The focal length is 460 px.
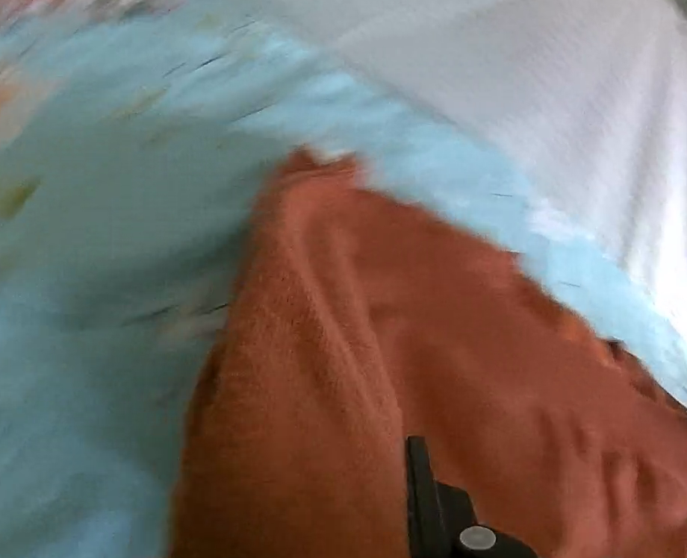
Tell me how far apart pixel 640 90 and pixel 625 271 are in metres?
0.219

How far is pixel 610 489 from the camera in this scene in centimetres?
23.5

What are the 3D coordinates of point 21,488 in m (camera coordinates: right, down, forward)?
(-0.106, 0.062, 0.111)

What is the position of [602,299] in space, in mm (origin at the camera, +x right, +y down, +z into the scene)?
(261, 16, 416)

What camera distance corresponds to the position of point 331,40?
0.421 meters

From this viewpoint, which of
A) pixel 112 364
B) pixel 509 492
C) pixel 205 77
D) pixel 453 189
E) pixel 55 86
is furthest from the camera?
pixel 453 189

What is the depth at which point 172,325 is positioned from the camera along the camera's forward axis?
0.186 meters

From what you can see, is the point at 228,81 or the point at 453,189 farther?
the point at 453,189

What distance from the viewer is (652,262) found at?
0.470 metres

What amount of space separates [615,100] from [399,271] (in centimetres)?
32.5

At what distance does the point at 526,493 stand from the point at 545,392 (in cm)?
8.1

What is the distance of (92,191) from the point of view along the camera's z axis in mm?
207

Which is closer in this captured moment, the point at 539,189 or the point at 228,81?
the point at 228,81

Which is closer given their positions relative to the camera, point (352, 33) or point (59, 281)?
point (59, 281)

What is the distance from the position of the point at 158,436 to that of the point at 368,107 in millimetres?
328

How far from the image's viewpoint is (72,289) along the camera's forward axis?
0.560 ft

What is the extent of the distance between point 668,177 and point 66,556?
0.579 metres

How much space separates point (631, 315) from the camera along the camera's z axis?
0.432m

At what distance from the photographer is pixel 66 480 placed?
12.2 cm

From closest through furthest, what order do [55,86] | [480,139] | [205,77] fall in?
1. [55,86]
2. [205,77]
3. [480,139]

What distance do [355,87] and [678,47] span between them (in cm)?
33.4

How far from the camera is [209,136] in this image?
273mm

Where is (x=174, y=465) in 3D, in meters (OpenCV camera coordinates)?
(-0.061, 0.064, 0.147)
